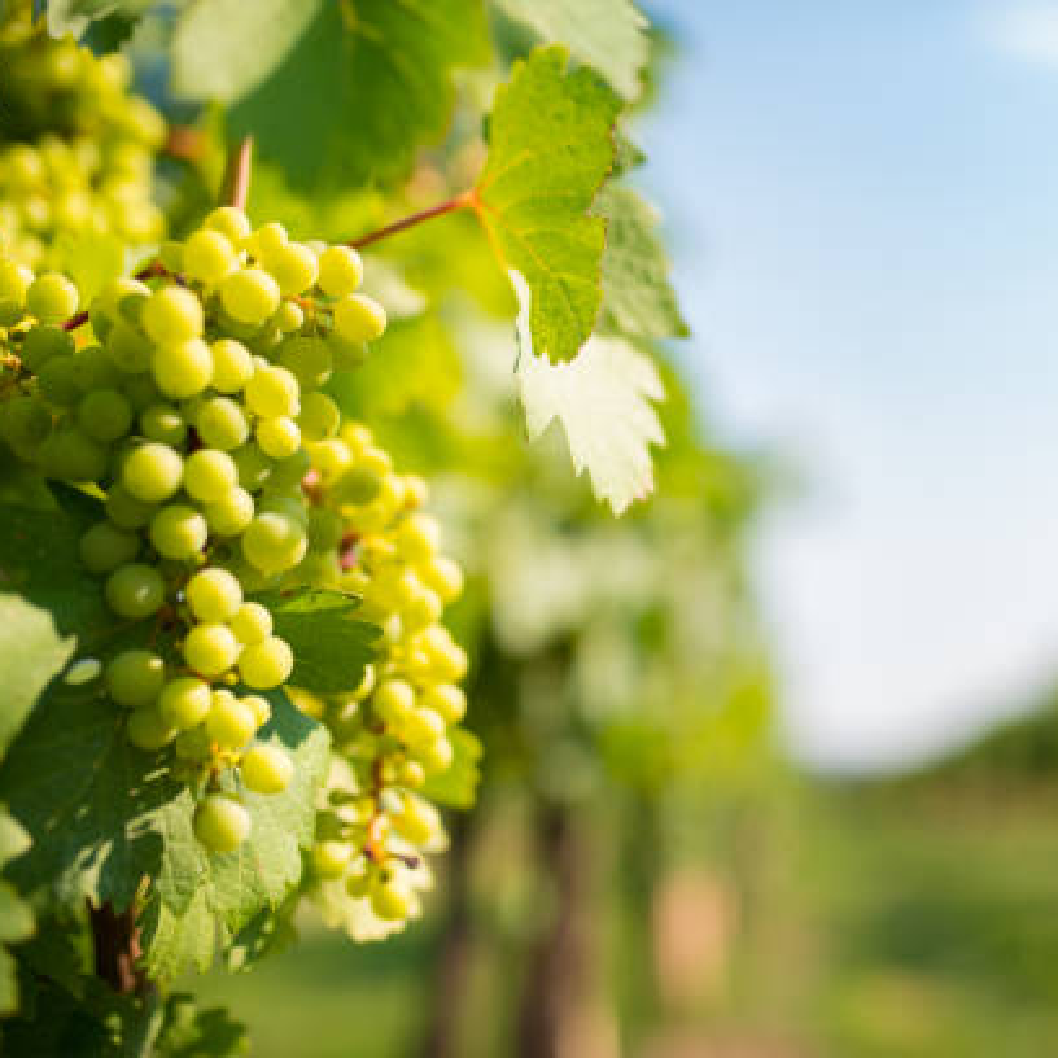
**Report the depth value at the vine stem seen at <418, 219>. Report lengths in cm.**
Roughly 37.6 cm

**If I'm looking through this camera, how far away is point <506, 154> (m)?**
Roughly 0.365 m

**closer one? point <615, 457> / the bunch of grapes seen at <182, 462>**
The bunch of grapes seen at <182, 462>

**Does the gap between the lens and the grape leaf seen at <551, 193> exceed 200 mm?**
Yes

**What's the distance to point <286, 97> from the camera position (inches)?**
Roughly 15.1 in

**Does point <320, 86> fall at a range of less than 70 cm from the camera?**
Yes

